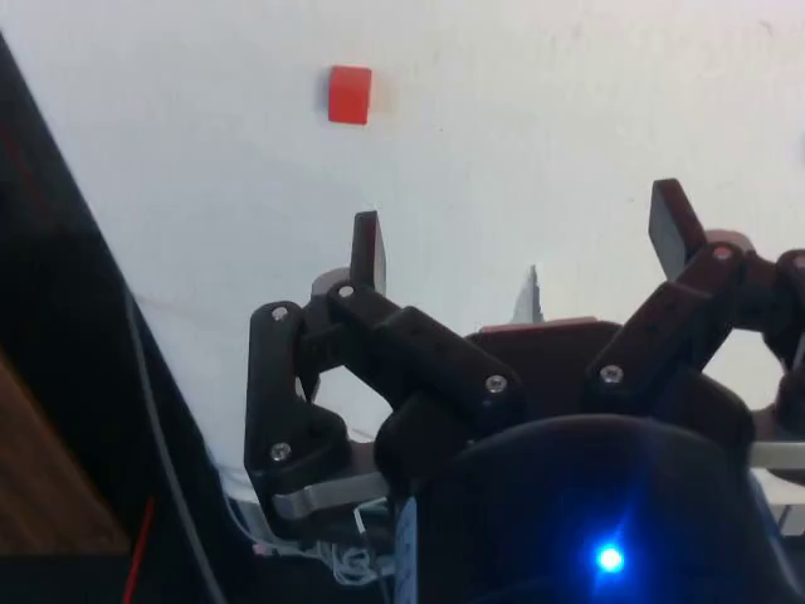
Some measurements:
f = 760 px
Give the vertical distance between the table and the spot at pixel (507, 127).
Measured up from the table, the spot at pixel (507, 127) is at 0.0 cm.
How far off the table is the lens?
The lens's height over the table is 51.8 cm.
